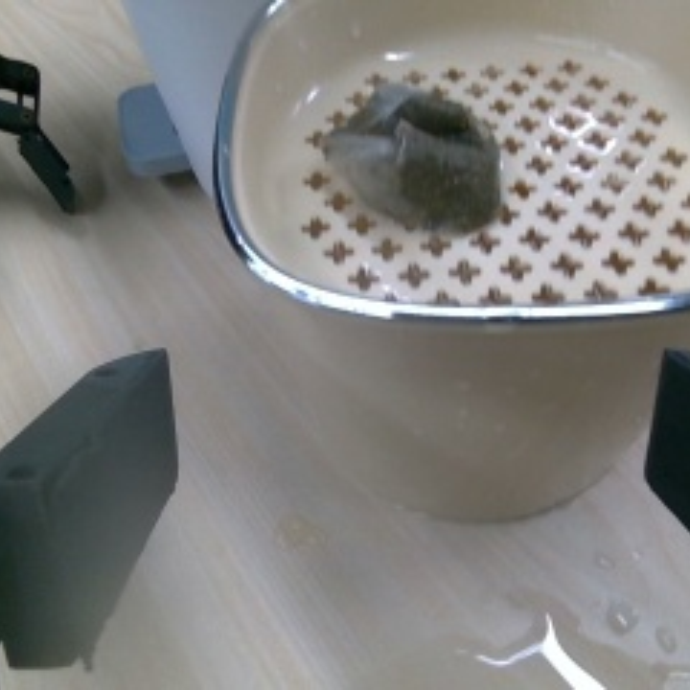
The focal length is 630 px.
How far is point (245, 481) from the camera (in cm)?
23.9
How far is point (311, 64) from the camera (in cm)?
19.9
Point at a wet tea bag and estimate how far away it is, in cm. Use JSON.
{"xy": [412, 150], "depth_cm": 15.5}
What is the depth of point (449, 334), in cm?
12.1
